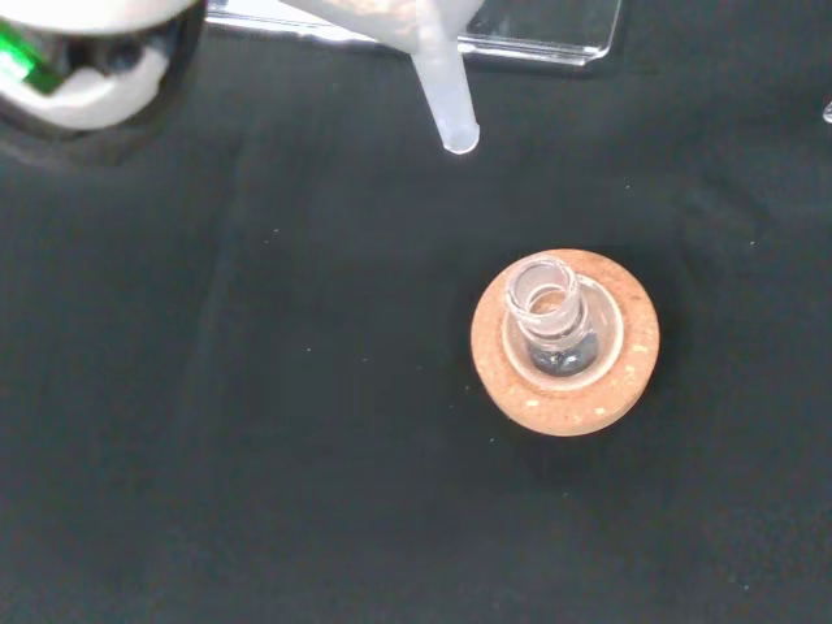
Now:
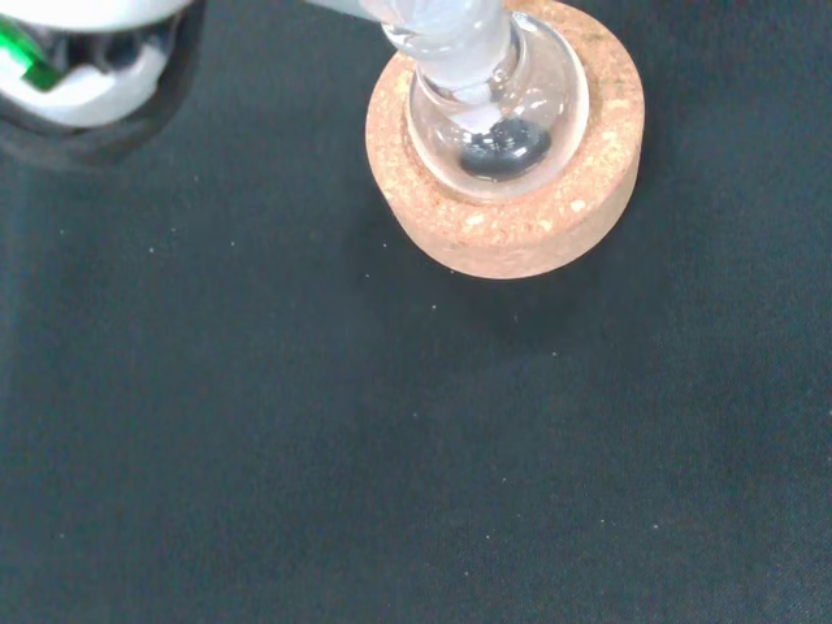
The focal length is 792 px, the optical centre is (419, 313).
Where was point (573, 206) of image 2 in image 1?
[597, 410]
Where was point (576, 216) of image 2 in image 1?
[597, 417]
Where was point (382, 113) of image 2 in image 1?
[486, 311]
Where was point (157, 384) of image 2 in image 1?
[298, 447]
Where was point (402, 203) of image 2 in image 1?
[487, 378]
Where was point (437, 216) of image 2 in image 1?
[508, 394]
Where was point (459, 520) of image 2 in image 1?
[481, 590]
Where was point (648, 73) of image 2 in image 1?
[670, 312]
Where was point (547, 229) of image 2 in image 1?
[578, 421]
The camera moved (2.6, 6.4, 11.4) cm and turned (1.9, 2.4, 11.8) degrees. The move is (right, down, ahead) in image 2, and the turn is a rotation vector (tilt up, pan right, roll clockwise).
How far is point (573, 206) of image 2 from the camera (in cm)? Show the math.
In image 1: (597, 410)
Lens distortion: small
Without the rotation = (597, 410) rotated by (-1.9, -2.4, -11.8) degrees = (582, 401)
Parallax in y = 401 - 206 = 195 px
Pixels from centre = 401 - 313 = 88 px
Depth = (focal length × move down - pixels from centre × move ahead) / parallax = (792 × 6.4 - 88 × 11.4) / 195 = (5068.8 - 1003.2) / 195 = 4065.6 / 195 = 20.8 cm
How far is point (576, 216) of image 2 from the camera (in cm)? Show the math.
In image 1: (597, 417)
Lens distortion: small
Without the rotation = (597, 417) rotated by (-1.9, -2.4, -11.8) degrees = (583, 407)
Parallax in y = 407 - 216 = 191 px
Pixels from centre = 407 - 313 = 94 px
Depth = (focal length × move down - pixels from centre × move ahead) / parallax = (792 × 6.4 - 94 × 11.4) / 191 = (5068.8 - 1071.6) / 191 = 3997.2 / 191 = 20.9 cm
